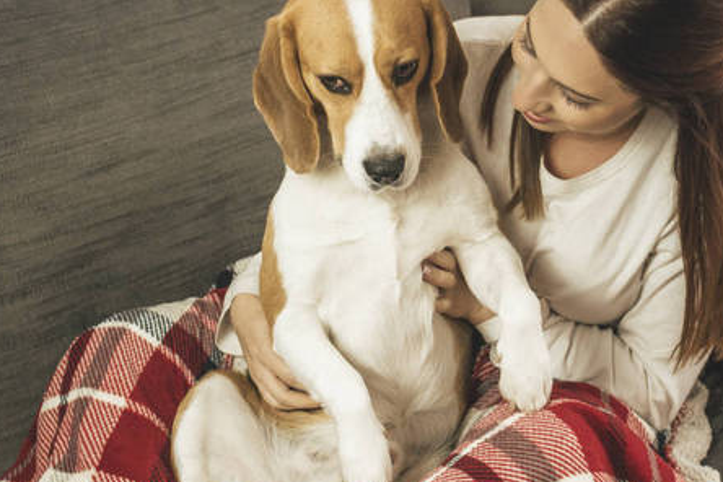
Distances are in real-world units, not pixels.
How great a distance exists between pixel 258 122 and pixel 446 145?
16.0 inches

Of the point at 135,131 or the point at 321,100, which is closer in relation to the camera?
the point at 321,100

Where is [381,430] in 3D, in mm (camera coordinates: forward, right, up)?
(1198, 26, -238)

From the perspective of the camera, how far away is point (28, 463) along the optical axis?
4.74 ft

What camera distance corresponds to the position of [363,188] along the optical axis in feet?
3.89

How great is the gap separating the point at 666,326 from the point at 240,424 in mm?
643

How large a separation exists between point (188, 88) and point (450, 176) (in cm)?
49

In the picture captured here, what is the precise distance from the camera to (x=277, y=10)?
1.64 m

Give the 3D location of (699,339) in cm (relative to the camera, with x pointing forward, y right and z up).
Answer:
(136, 49, -14)

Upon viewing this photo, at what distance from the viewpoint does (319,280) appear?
1.32 meters

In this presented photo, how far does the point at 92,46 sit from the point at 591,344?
894mm

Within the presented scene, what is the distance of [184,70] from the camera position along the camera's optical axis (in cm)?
156

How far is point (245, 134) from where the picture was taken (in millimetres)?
1597

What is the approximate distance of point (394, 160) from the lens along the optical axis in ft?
3.77

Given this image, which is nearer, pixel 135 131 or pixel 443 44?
pixel 443 44

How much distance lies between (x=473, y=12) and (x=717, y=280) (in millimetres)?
954

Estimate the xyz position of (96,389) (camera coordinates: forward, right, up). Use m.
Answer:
(1.40, -0.38, -0.21)

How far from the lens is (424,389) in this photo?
136 cm

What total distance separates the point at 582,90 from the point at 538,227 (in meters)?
0.30

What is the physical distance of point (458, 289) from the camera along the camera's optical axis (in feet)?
4.53
